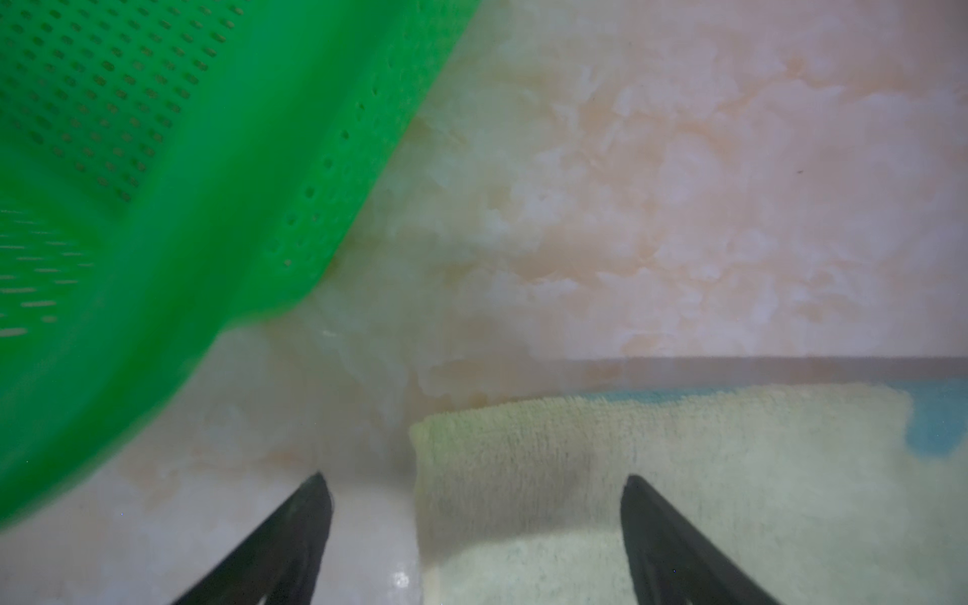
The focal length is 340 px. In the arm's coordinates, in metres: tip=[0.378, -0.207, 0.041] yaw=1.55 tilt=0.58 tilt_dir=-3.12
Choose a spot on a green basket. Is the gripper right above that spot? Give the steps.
Green basket: at (193, 208)
Where the gripper would land: (471, 463)
Gap right in the image: about -0.030 m
Gap up in the image: about 0.053 m
Image right, in the arm's axes = (cos(yaw), sin(yaw)) = (cos(1.55), sin(1.55)) = (0.021, 1.000)
Image up, in the arm's axes = (-sin(yaw), cos(yaw)) = (-1.000, 0.021)
Move = gap right * image right + gap up * image up = -0.030 * (0.021, 1.000) + 0.053 * (-1.000, 0.021) = (-0.054, -0.029) m
Target = tip + move = (0.378, -0.207) + (-0.054, -0.029) = (0.324, -0.236) m
Distance to move = sqrt((-0.054)^2 + (-0.029)^2) = 0.061 m
Lined up (within 0.02 m)? 0.061 >= 0.02, so no
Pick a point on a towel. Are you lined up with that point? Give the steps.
Towel: at (798, 473)
Where the gripper would land: (471, 463)
Gap right in the image: about 0.112 m
Gap up in the image: about -0.003 m
Image right, in the arm's axes = (cos(yaw), sin(yaw)) = (cos(1.55), sin(1.55)) = (0.021, 1.000)
Image up, in the arm's axes = (-sin(yaw), cos(yaw)) = (-1.000, 0.021)
Move = gap right * image right + gap up * image up = 0.112 * (0.021, 1.000) + (-0.003) * (-1.000, 0.021) = (0.005, 0.112) m
Target = tip + move = (0.378, -0.207) + (0.005, 0.112) = (0.383, -0.095) m
Distance to move = sqrt(0.005^2 + 0.112^2) = 0.112 m
Lined up (within 0.02 m)? 0.112 >= 0.02, so no
